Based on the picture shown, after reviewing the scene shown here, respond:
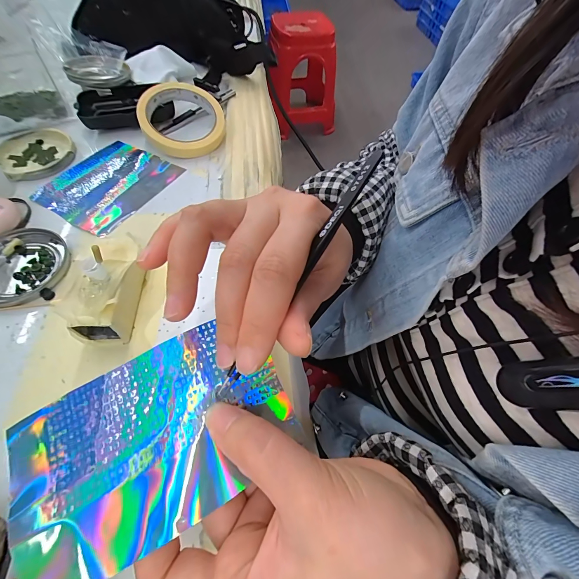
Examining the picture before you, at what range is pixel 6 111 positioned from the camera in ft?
1.226

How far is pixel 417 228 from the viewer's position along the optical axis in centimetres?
19.7

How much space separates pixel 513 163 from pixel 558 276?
0.174 ft

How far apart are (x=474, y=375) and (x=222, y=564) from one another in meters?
0.147

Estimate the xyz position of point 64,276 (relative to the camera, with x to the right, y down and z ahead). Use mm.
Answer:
(-199, -12, 255)

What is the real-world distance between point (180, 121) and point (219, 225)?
0.332 m

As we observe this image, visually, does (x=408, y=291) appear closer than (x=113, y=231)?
Yes

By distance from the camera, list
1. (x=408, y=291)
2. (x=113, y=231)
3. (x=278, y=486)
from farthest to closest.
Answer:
1. (x=113, y=231)
2. (x=408, y=291)
3. (x=278, y=486)

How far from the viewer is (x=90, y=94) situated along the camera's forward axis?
363mm

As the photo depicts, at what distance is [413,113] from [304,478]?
303 mm

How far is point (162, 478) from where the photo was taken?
121 millimetres

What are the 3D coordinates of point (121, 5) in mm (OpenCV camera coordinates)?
(-260, -440, 446)

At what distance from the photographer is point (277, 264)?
0.118 metres

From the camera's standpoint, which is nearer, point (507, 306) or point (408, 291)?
point (507, 306)

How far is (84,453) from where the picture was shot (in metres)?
0.126

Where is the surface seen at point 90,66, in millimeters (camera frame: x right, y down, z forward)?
(-276, -310, 400)

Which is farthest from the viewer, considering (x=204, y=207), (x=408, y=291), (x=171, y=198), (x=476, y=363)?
(x=171, y=198)

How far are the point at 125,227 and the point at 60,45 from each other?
0.312 metres

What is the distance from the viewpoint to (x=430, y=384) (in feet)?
0.597

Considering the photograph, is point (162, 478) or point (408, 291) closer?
point (162, 478)

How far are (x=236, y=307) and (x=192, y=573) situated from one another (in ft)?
0.352

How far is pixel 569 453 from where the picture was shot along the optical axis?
115 mm

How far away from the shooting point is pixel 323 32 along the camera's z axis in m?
1.481
